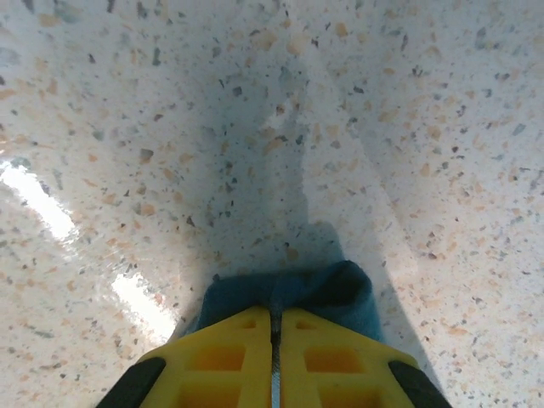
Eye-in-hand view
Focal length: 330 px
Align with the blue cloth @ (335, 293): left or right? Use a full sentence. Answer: To bring the tool in line with the blue cloth @ (335, 293), nudge it right.
